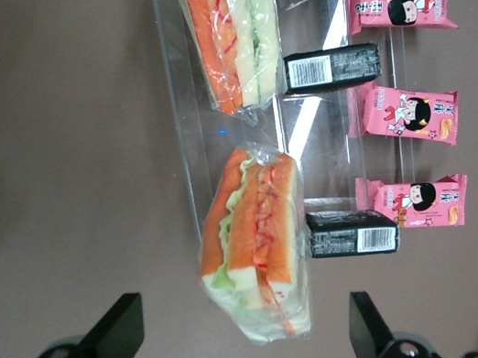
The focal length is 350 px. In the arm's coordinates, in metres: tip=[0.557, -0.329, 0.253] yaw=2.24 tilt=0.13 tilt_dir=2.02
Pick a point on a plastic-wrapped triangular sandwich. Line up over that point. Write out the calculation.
Plastic-wrapped triangular sandwich: pixel (254, 243)
Where the gripper would land: (248, 286)
Error right in the image ≈ 0.004 m
Error up in the image ≈ 0.018 m
Image right, in the arm's axes = (cos(yaw), sin(yaw)) = (cos(2.24), sin(2.24)) = (-0.620, 0.784)
Image up, in the arm's axes = (-sin(yaw), cos(yaw)) = (-0.784, -0.620)
Move = error right × image right + error up × image up = 0.004 × (-0.620, 0.784) + 0.018 × (-0.784, -0.620) = (-0.017, -0.008) m
Target = tip + move = (0.557, -0.329) + (-0.017, -0.008) = (0.540, -0.337) m
Length of the move = √((-0.017)² + (-0.008)²) = 0.019 m
Already lined up (within 0.02 m)? 0.019 < 0.02, so yes
